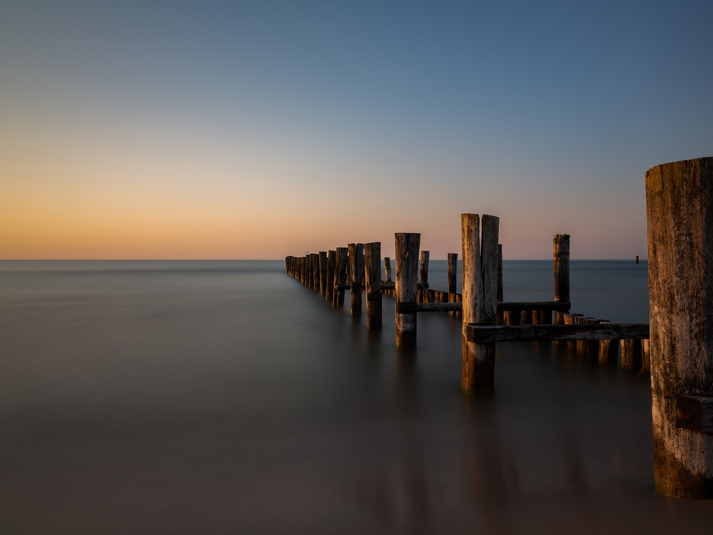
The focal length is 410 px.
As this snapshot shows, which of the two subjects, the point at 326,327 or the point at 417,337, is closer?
the point at 417,337

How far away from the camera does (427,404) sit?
14.4 ft

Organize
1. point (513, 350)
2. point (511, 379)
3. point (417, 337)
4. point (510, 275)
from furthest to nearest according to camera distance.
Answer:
point (510, 275), point (417, 337), point (513, 350), point (511, 379)

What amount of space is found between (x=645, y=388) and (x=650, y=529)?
3.01 metres

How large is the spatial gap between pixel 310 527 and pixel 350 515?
9.8 inches

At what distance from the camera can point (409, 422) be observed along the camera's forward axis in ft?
13.0

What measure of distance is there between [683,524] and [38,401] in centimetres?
596

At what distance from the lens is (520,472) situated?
2.89 metres

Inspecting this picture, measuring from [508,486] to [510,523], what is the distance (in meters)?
0.41

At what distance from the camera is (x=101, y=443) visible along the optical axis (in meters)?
3.57

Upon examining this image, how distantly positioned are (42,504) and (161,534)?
0.97m

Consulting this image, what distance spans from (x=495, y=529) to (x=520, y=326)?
7.13ft

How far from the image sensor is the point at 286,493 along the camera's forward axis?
2716 millimetres

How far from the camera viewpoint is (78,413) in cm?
435

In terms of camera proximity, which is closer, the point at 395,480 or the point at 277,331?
the point at 395,480

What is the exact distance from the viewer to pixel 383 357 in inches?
262

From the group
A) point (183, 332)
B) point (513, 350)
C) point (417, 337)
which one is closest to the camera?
point (513, 350)

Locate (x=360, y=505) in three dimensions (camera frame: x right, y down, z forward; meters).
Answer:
(0.03, 1.49, 2.57)

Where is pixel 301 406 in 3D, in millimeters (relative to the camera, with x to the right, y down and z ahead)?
(-597, 1534, 4531)

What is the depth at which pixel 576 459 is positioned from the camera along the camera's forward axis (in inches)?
120

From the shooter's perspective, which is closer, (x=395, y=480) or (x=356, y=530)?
(x=356, y=530)

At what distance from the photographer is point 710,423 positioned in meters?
2.05

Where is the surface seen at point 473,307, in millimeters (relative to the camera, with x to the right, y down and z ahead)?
(1200, 413, 4194)
